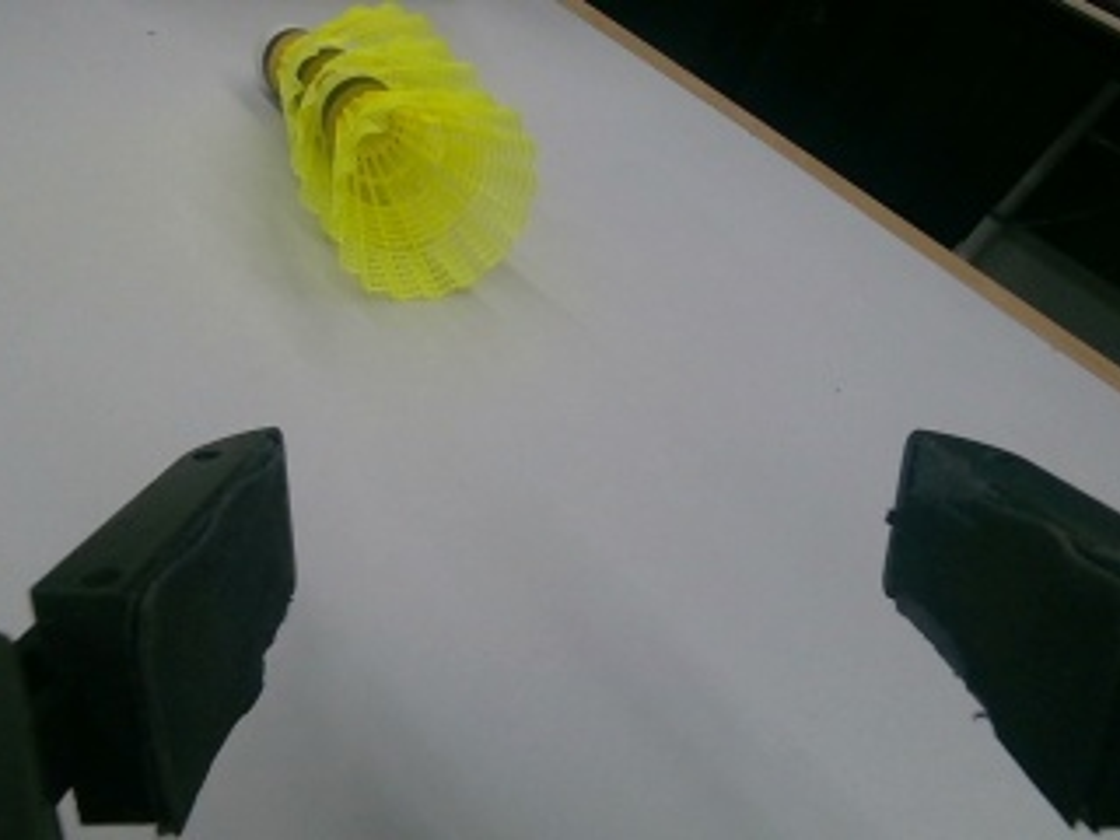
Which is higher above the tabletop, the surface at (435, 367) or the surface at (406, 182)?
The surface at (406, 182).

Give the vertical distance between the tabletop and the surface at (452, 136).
4.2 centimetres.

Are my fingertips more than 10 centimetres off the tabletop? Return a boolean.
False.

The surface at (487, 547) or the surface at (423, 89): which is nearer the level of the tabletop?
The surface at (487, 547).

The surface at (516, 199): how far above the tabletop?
3.2 centimetres.

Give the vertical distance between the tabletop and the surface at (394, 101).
4.8 centimetres.

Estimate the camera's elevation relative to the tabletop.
14.3 centimetres.

